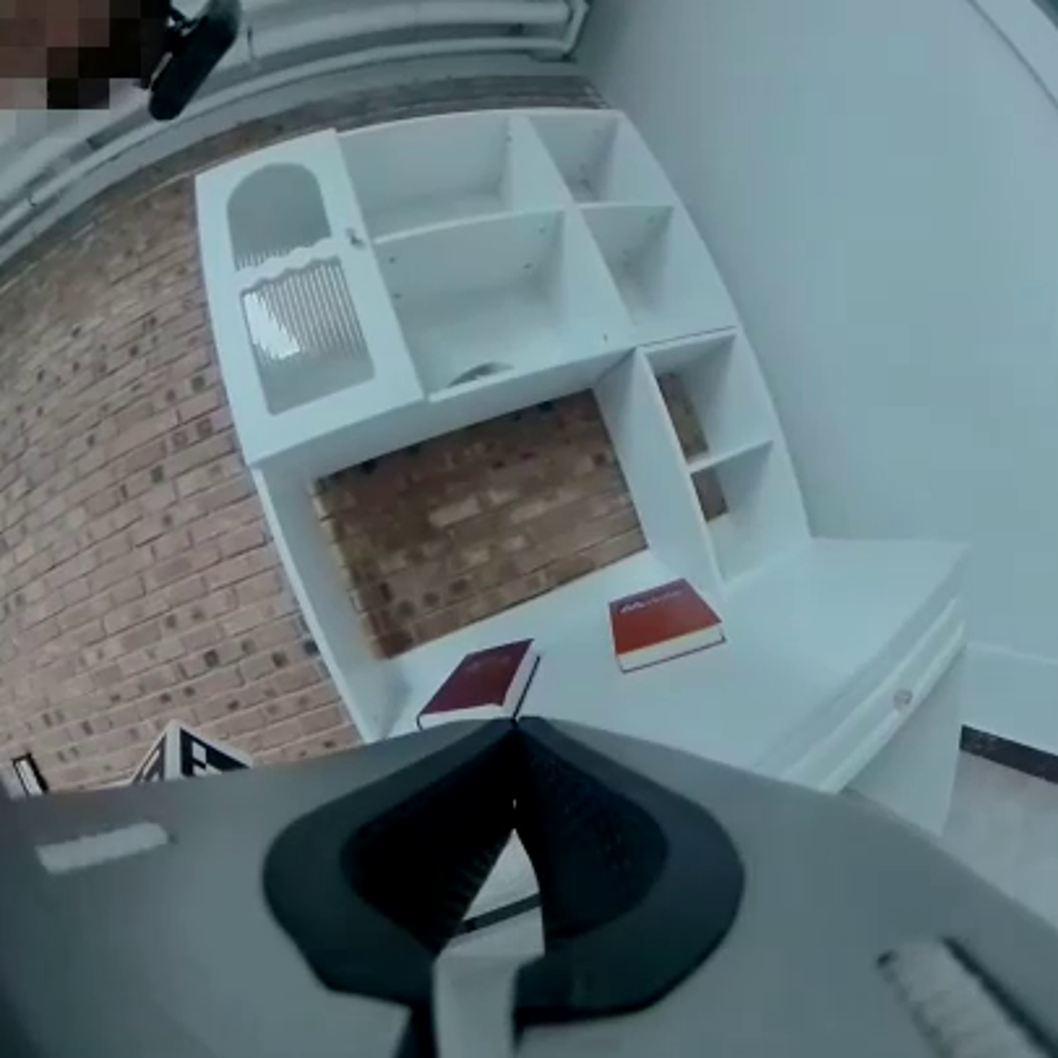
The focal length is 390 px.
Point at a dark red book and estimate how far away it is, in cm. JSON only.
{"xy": [665, 621], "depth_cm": 62.0}
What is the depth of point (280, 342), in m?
0.546
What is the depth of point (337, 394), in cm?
55.9
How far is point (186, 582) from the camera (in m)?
0.778
